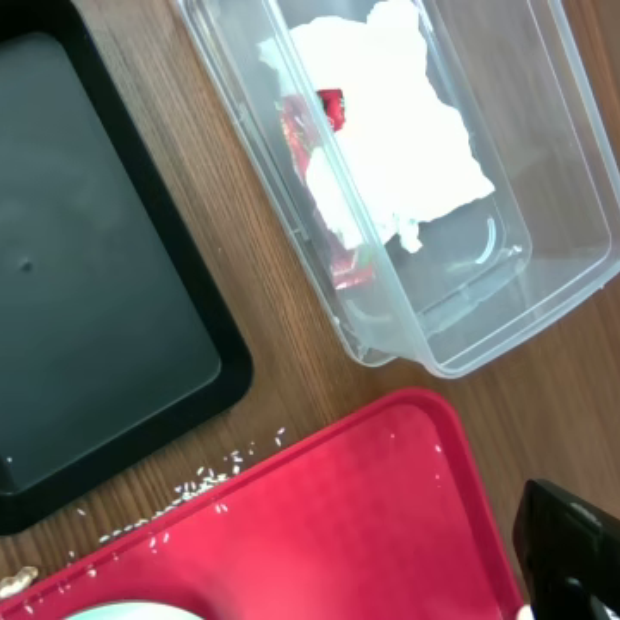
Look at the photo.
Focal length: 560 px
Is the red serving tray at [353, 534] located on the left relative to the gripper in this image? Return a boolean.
False
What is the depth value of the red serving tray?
418 mm
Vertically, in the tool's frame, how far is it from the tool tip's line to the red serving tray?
262 mm down
